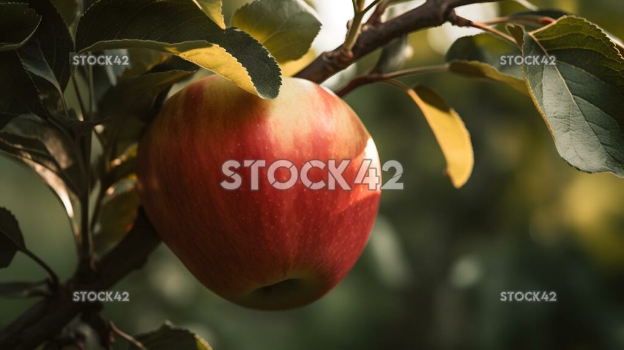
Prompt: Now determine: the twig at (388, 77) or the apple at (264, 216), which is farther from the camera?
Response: The twig.

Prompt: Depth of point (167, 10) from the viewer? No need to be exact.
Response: Approximately 11 inches.

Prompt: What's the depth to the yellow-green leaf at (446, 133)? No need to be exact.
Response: Approximately 14 inches.

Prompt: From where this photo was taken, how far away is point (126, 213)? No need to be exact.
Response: Approximately 13 inches.

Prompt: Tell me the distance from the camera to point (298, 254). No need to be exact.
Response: Approximately 11 inches.

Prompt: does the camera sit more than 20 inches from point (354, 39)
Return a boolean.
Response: False

